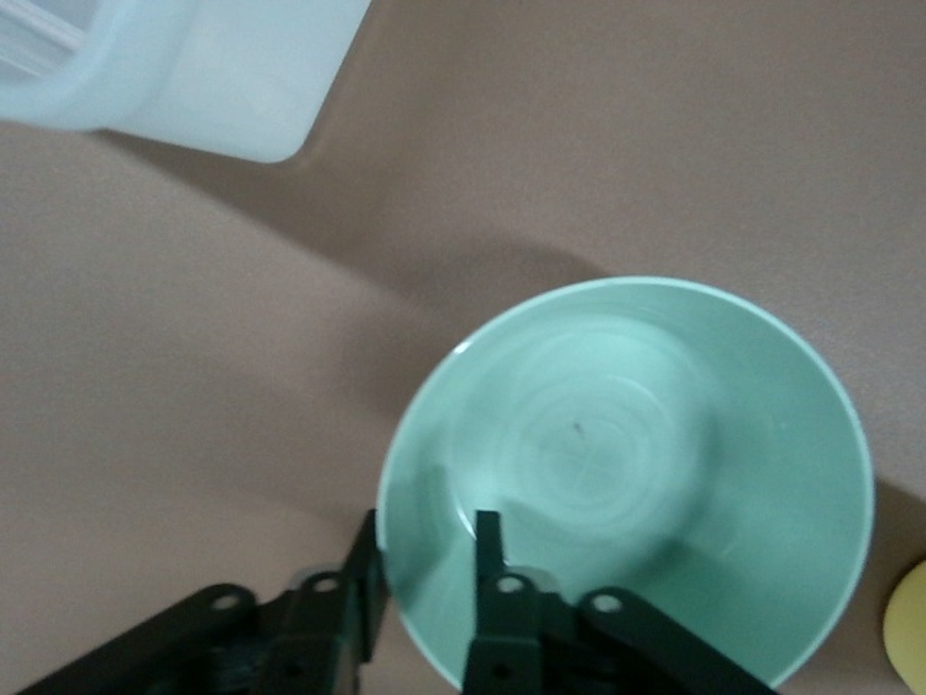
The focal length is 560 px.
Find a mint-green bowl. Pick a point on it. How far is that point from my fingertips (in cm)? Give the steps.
Where the fingertips would meet: pixel (432, 565), depth ≈ 16.4 cm
Mint-green bowl: pixel (663, 448), depth ≈ 17.0 cm
Forward = object depth − fingertip depth = 17.0 − 16.4 = 0.6 cm
Right of the fingertips ≈ 7.0 cm
Down from the fingertips ≈ -3.4 cm
Straight-line distance = √(forward² + right² + down²) = √(0.6² + 7.0² + (-3.4)²) = 7.8 cm
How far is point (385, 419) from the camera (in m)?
0.18
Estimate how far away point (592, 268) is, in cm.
17.0
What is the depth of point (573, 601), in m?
0.17
